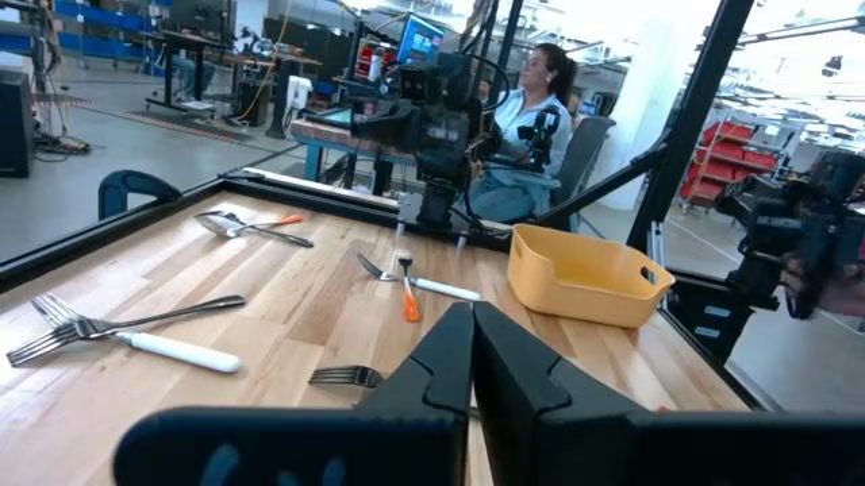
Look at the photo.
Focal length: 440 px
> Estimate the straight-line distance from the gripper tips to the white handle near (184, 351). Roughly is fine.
32 centimetres
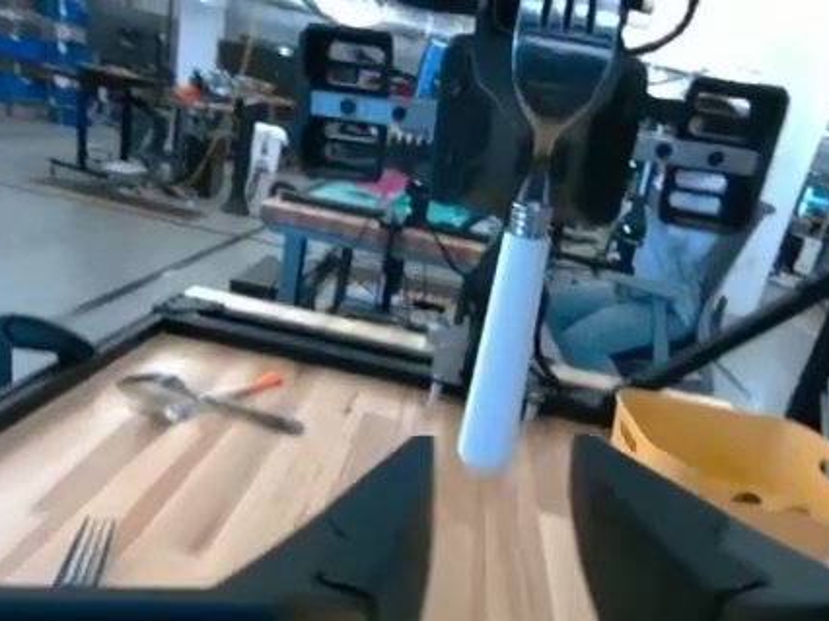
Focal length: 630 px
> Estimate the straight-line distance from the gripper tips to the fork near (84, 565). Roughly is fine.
34 centimetres
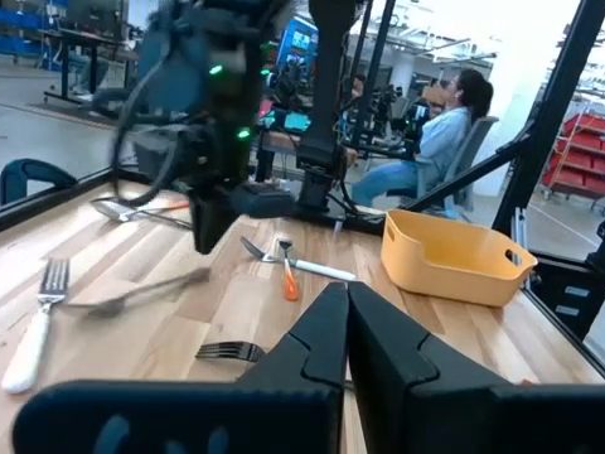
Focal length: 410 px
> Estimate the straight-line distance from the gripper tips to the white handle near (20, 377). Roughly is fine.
30 centimetres
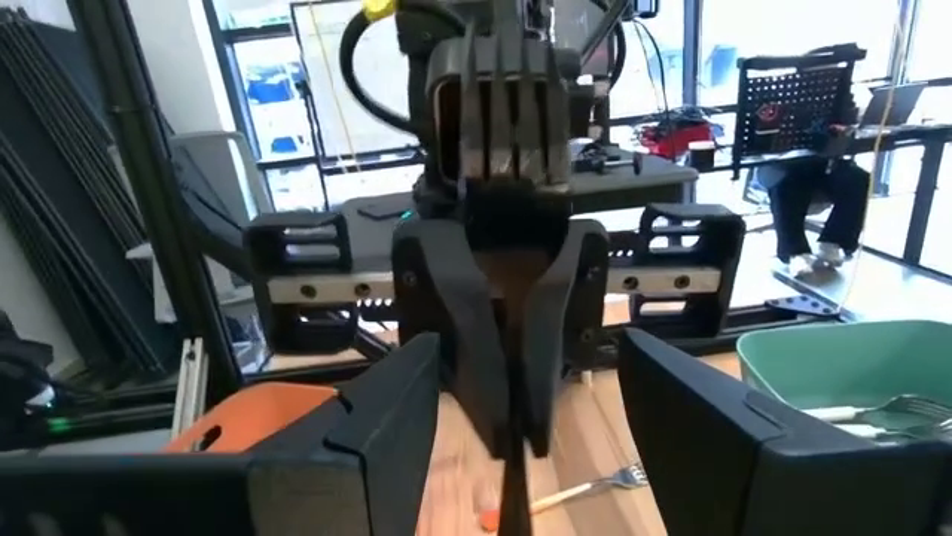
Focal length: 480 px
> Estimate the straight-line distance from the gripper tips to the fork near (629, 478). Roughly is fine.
36 centimetres
